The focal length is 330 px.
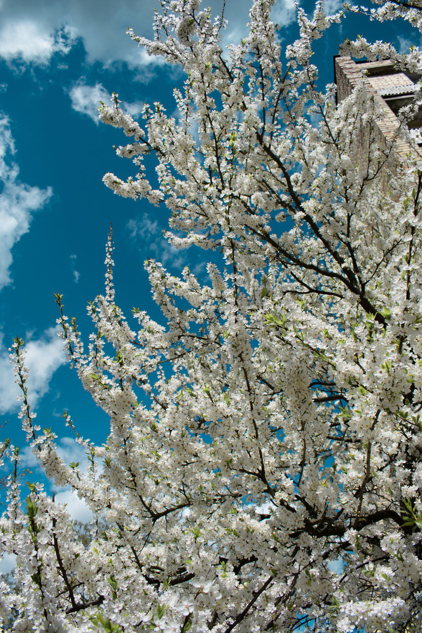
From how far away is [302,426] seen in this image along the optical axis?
9.36 feet

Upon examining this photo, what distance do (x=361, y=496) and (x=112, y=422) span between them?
2.25m

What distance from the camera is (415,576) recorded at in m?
2.29

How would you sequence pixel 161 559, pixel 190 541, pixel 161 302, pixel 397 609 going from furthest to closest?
1. pixel 161 302
2. pixel 161 559
3. pixel 190 541
4. pixel 397 609

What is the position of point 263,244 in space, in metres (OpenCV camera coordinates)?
(0.86, -1.18, 5.40)

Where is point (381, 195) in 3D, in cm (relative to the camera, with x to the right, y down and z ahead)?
(527, -376, 1023)

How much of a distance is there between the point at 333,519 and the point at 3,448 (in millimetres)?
4480

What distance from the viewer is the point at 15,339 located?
10.3 feet

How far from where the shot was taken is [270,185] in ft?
19.4

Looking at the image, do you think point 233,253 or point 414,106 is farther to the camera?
point 414,106

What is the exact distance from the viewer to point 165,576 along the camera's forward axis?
10.8ft

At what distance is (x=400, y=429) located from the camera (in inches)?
110

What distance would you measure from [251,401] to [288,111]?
4872 mm

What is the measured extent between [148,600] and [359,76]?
66.7 ft

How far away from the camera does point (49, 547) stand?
96.0 inches

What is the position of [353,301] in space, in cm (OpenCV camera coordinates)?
(209, -21, 484)

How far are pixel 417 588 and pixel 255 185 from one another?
5146 mm

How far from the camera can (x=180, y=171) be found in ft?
15.9

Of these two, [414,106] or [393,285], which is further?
[414,106]

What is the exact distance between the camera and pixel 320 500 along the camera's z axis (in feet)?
10.0

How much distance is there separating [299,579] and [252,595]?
0.49 meters

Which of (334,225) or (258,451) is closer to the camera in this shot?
(258,451)

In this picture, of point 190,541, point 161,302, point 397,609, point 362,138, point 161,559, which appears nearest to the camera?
point 397,609
